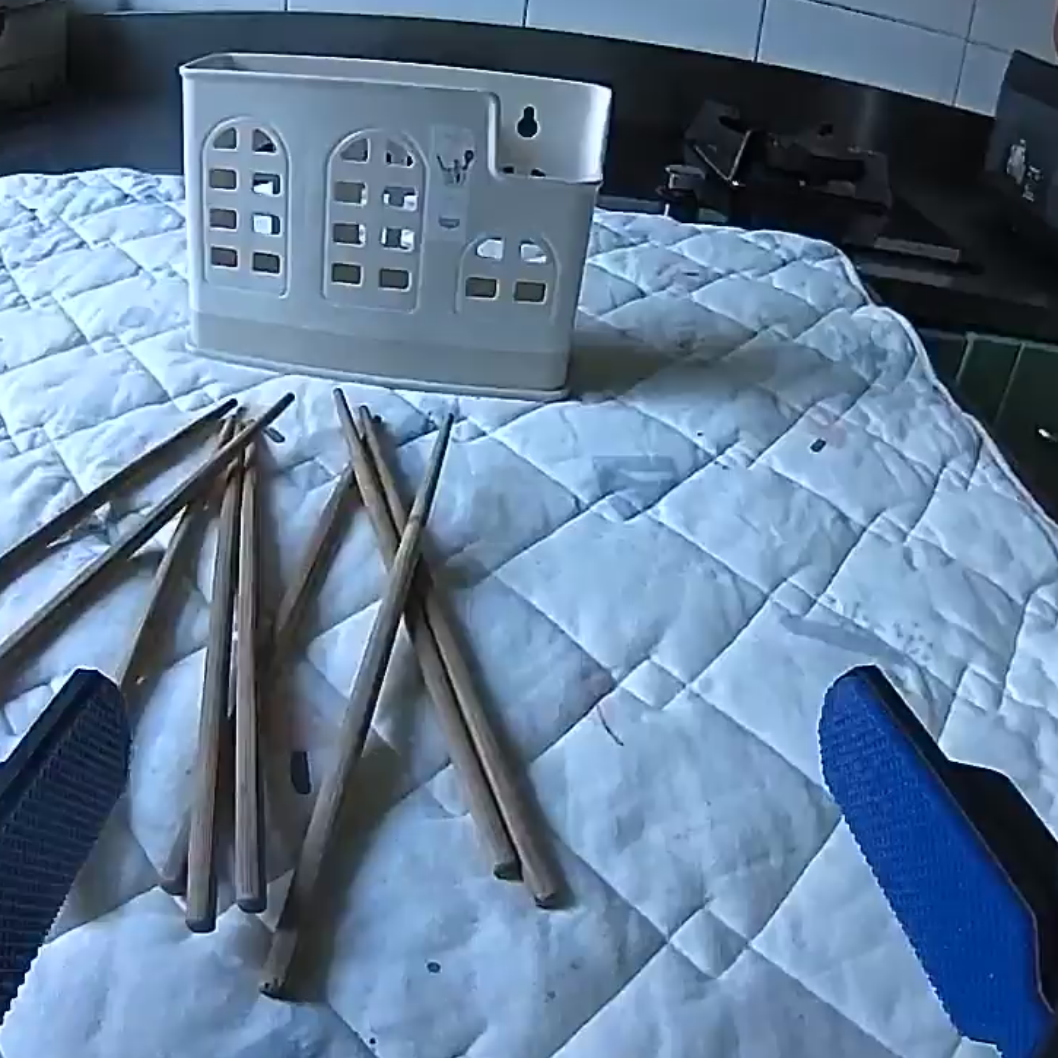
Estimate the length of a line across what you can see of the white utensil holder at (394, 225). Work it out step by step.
True size: about 18.5 cm
Edge pixels: (187, 203), (586, 243)
Size in pixels = sqrt((586 - 187)^2 + (243 - 203)^2) = 401 px
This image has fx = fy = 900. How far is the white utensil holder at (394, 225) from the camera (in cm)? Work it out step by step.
Distance = focal length * true size / size in pixels = 900 * 18.5 / 401 = 41.5 cm
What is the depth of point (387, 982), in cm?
17.8
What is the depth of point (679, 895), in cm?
20.5
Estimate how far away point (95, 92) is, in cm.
113.2
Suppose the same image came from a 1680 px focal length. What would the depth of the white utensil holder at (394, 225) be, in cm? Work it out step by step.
Distance = focal length * true size / size in pixels = 1680 * 18.5 / 401 = 77.5 cm
